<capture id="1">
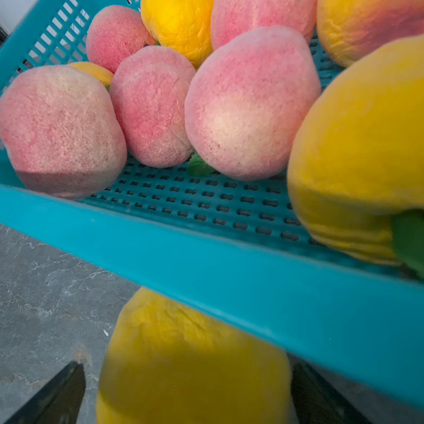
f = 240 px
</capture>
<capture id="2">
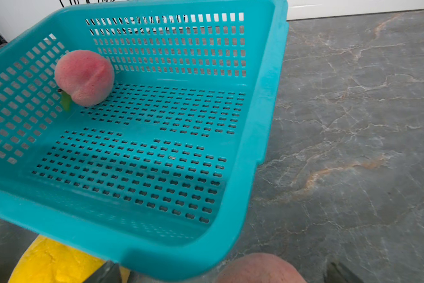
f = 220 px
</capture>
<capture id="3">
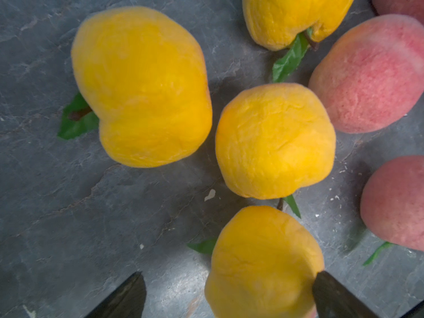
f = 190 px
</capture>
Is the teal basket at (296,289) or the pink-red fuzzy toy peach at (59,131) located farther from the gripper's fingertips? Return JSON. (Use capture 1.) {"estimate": "pink-red fuzzy toy peach"}
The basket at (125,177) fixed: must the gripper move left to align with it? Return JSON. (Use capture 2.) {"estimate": true}
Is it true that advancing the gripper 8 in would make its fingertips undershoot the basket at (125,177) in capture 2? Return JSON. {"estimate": false}
